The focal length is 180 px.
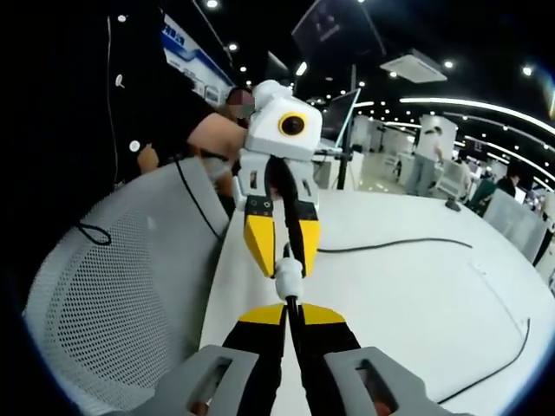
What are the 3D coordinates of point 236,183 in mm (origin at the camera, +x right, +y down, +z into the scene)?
(-45, -30, 170)

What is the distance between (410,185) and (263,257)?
359.1cm

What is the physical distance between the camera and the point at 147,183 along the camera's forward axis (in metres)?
0.217

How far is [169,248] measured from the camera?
0.221 metres

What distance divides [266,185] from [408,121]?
230.57 inches

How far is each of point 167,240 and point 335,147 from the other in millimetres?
570

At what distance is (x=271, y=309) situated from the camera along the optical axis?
98 millimetres

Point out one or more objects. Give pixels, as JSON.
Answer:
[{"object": "cable", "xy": [292, 302]}]

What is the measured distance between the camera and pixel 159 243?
8.12 inches

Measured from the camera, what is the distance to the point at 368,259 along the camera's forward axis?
0.316 meters

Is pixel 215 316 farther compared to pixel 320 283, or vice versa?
pixel 320 283

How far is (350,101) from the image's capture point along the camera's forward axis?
549 mm

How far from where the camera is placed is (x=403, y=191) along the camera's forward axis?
9.908 feet

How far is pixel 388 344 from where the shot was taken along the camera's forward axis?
161mm

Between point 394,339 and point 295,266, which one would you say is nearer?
point 295,266

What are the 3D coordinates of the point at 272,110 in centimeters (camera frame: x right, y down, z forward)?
(-1.1, -9.9, 15.5)

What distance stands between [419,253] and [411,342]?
23.8 cm

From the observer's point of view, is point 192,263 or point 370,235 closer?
point 192,263
